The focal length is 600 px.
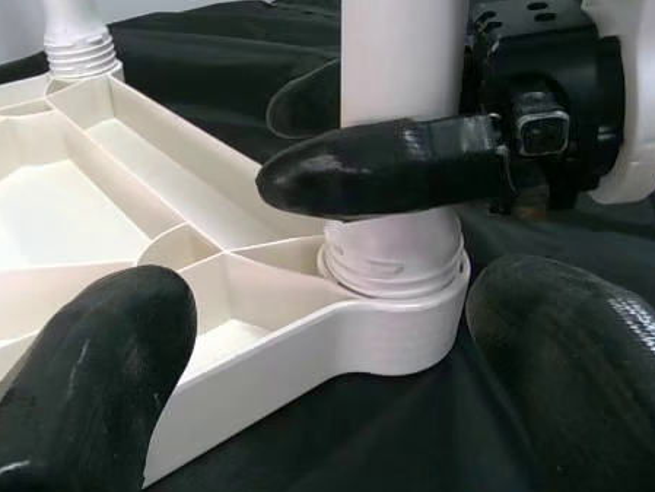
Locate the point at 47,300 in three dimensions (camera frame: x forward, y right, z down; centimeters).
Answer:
(16.3, -8.0, 1.6)

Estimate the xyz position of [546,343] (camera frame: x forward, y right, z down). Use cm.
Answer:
(7.9, 2.8, 1.3)

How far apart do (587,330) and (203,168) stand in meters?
0.206

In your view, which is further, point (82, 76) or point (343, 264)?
point (82, 76)

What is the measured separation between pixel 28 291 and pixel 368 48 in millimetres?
112

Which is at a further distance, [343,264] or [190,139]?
[190,139]

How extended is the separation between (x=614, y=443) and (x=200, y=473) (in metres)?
0.103

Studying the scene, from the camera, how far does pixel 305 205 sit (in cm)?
13.1

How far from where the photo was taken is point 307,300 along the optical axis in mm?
160

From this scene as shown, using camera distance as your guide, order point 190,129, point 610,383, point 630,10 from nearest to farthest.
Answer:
point 610,383, point 630,10, point 190,129

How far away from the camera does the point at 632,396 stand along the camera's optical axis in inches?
2.53

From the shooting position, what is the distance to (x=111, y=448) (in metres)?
0.063

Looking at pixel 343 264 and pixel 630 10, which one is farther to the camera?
pixel 343 264

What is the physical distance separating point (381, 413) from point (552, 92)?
0.087 meters

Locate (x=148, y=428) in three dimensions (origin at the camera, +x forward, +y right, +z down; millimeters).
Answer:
(79, -24, 25)

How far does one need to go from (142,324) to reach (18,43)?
537 mm

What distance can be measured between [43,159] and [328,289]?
195mm

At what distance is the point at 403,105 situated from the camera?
0.453ft

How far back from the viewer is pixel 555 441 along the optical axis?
0.076 metres

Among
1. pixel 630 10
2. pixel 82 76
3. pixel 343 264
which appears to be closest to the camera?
pixel 630 10

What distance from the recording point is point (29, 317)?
0.166m

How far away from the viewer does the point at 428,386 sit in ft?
0.533

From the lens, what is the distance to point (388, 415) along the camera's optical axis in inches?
6.09
